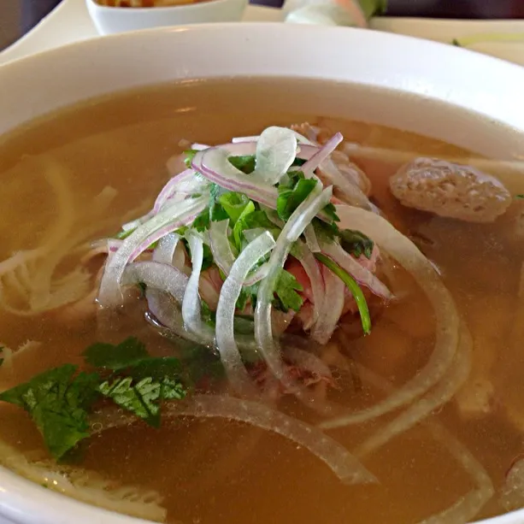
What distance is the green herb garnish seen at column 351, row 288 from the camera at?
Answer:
0.239 metres.
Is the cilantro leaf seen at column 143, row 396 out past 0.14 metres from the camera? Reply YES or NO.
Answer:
YES.
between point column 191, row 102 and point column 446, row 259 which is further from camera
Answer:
Point column 191, row 102.
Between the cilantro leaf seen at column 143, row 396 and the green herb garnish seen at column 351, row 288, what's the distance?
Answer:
0.058 metres.
